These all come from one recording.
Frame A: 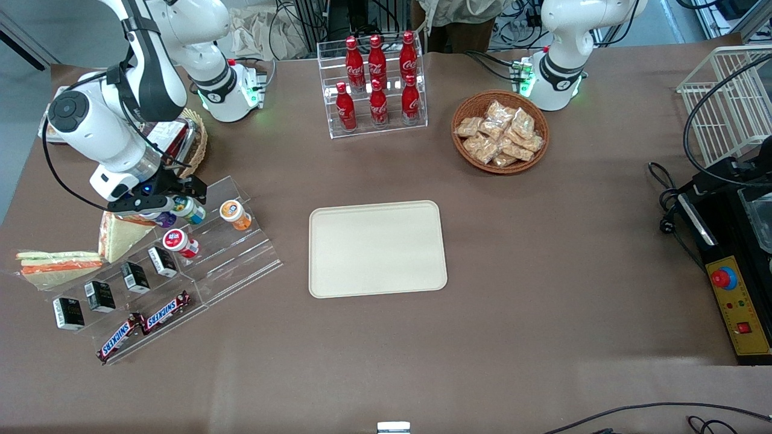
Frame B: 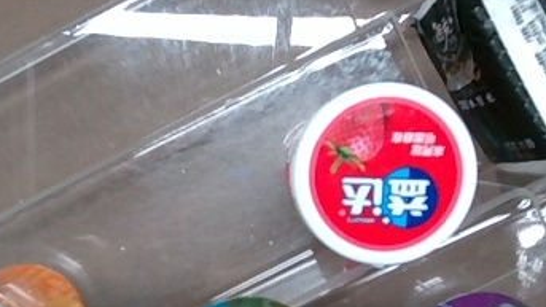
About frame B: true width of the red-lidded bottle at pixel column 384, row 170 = 2.2in.
